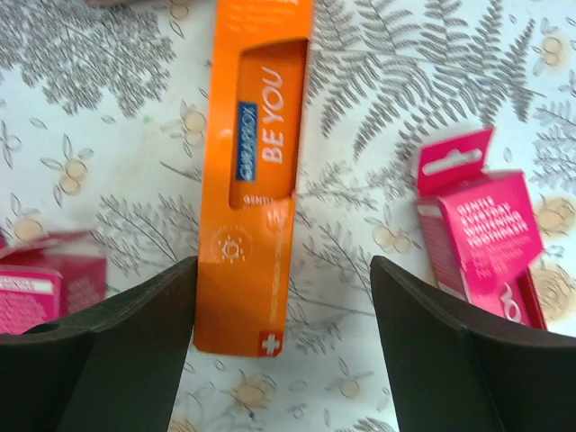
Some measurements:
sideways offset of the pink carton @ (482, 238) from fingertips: right: 0.08m
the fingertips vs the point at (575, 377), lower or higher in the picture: higher
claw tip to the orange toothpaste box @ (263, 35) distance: 0.09m
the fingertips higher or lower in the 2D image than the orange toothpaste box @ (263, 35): lower
